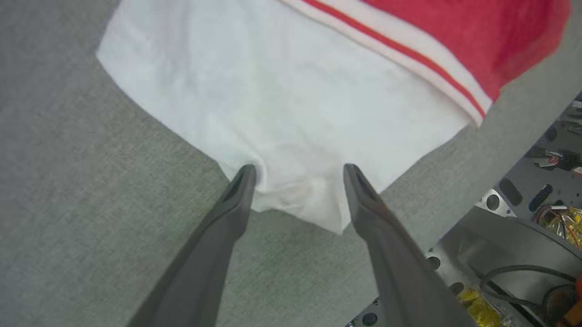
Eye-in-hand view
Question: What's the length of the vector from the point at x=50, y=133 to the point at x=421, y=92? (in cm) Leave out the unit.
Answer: 18.0

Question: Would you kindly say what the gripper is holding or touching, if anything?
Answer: The gripper is open around the edge of some white fabric and doesn't appear to have a firm hold on it.

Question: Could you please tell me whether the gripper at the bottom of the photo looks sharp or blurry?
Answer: Somewhat blurry

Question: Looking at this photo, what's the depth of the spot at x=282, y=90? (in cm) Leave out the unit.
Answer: 10.5

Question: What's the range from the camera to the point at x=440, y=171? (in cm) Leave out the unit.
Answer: 12.9

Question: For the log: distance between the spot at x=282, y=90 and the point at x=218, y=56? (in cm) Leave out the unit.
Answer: 3.2

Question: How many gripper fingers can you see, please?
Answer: Two

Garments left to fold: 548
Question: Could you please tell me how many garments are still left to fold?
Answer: 548 garments

